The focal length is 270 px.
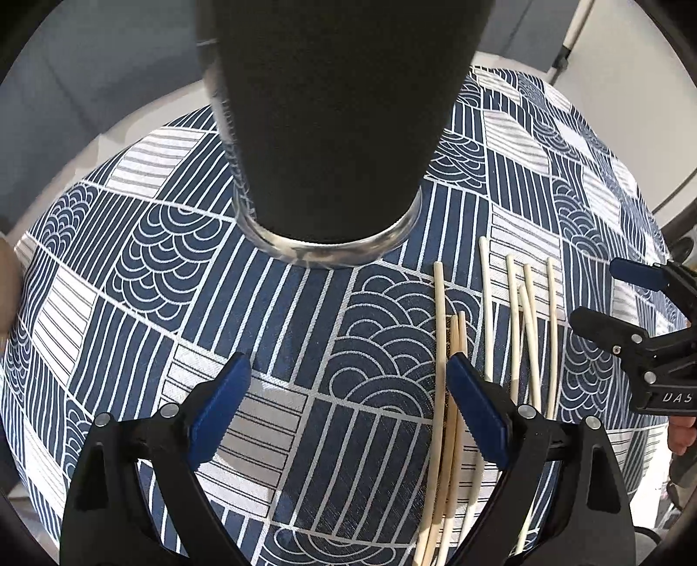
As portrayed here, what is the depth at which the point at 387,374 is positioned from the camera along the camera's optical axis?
121 millimetres

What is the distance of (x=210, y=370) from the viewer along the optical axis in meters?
0.113

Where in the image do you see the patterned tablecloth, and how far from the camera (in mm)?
(305,305), 130 mm

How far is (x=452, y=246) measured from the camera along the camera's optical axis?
15.0cm

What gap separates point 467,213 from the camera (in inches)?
6.33

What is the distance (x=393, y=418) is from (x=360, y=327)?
1.85 inches

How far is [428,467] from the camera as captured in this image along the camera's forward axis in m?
0.105

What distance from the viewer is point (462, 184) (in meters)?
0.170

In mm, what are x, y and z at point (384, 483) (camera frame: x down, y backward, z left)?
(95, -100, -18)

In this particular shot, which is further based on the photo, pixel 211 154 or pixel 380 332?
pixel 211 154

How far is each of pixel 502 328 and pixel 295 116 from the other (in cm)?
14.5

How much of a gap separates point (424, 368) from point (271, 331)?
0.252ft

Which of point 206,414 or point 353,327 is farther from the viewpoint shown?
point 353,327

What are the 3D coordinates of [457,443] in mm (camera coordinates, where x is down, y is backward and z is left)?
(80, -109, -55)

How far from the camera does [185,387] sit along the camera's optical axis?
0.354 feet

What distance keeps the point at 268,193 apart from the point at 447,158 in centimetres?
14.7

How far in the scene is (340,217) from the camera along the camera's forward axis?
0.368 feet

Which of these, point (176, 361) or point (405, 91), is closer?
point (405, 91)
